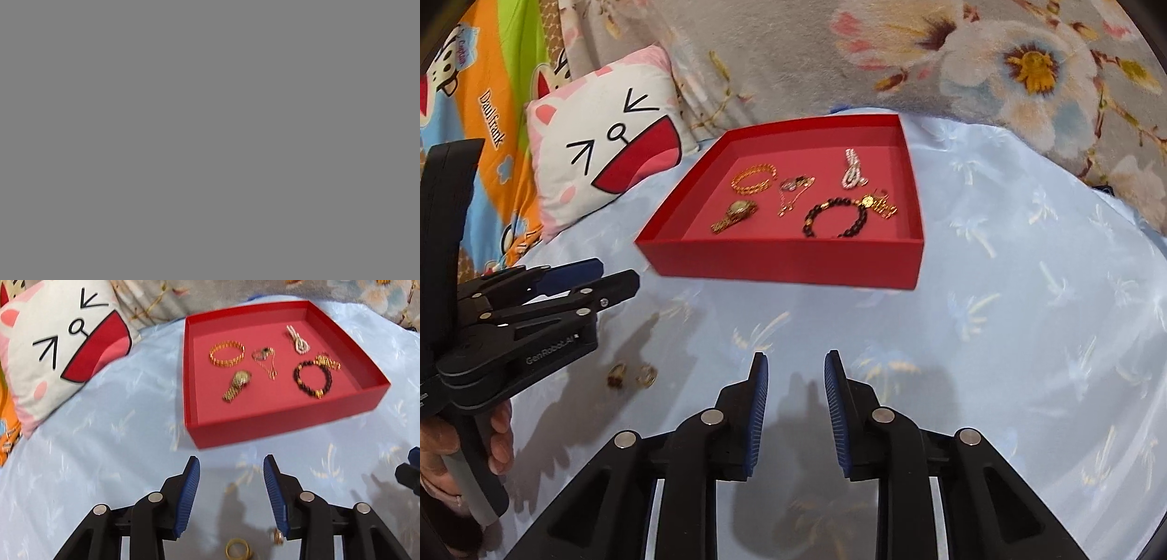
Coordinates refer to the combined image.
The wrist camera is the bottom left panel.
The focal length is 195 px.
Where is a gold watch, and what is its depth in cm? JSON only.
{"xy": [237, 385], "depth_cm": 24.7}
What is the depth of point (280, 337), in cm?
32.3
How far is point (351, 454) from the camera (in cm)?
18.0
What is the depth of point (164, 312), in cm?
42.5
